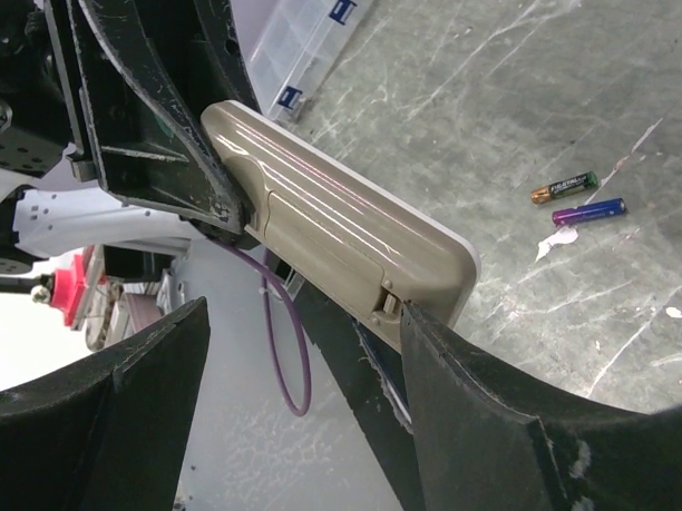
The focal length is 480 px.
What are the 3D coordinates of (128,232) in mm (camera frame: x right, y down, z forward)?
(-226, -25, 502)

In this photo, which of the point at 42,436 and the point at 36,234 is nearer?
the point at 42,436

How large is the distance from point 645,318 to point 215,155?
0.862 feet

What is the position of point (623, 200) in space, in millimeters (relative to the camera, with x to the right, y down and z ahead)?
(178, -35, 310)

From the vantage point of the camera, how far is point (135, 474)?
0.296 feet

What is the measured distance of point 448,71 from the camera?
17.39 inches

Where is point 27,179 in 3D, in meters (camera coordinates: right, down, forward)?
(-0.235, -0.057, 0.349)

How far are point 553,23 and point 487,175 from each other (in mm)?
121

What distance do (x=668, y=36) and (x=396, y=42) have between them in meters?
0.260

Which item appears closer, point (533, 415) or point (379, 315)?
point (533, 415)

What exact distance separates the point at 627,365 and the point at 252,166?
0.836ft

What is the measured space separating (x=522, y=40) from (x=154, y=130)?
1.024 feet

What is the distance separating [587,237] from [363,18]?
37.4 cm

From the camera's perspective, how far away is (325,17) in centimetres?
53.4

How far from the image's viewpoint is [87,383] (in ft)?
0.264

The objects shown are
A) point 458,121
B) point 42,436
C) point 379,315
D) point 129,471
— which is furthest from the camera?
point 458,121

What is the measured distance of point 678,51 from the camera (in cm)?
30.0

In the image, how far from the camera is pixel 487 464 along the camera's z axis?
0.071 meters

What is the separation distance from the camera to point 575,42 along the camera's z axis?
1.154 feet

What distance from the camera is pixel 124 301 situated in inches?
35.30

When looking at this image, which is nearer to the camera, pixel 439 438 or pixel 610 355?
pixel 439 438

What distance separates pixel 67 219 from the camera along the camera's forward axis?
47.9cm

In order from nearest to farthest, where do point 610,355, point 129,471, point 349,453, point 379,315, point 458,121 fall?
point 129,471 → point 379,315 → point 610,355 → point 458,121 → point 349,453
